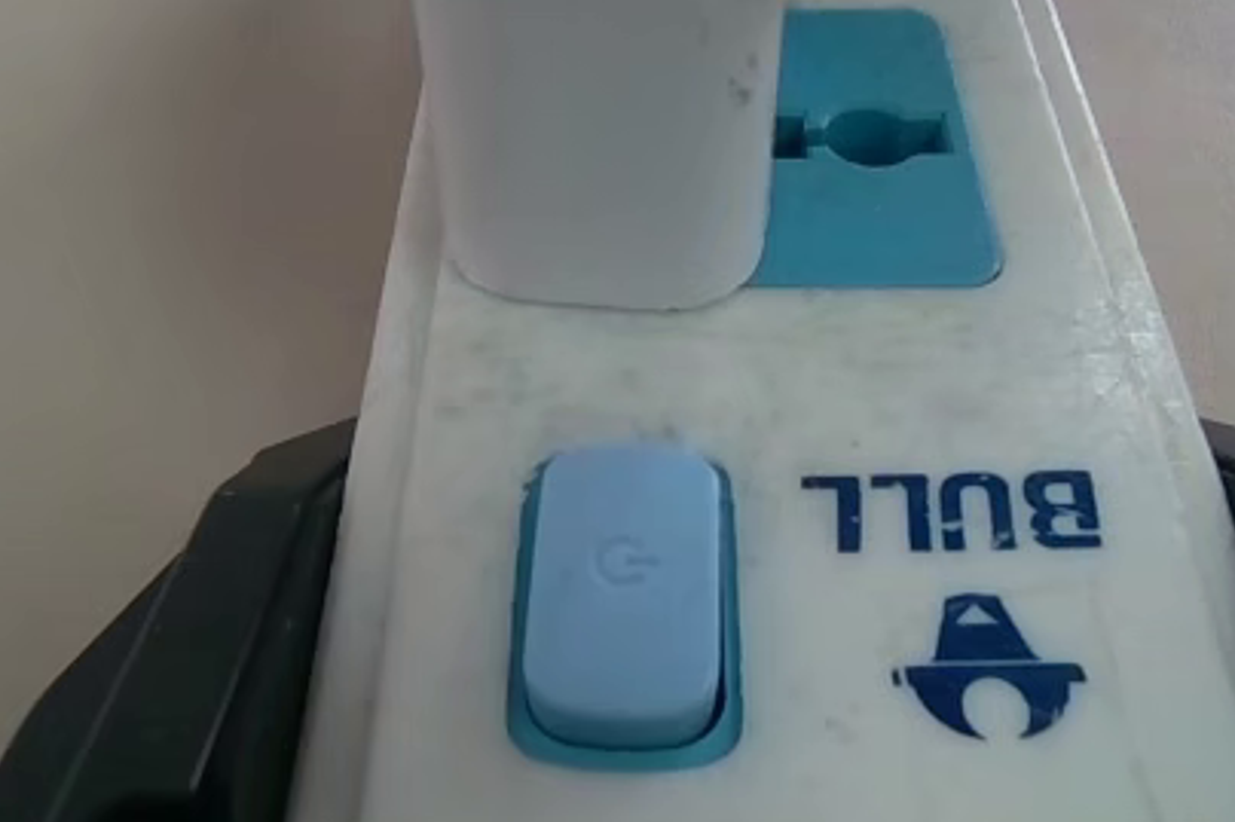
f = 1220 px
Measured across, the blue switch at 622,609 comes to 1.2 cm.
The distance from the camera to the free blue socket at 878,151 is 10.3 cm.
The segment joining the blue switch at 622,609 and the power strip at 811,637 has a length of 1.2 cm.
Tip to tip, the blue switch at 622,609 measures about 1.9 cm.
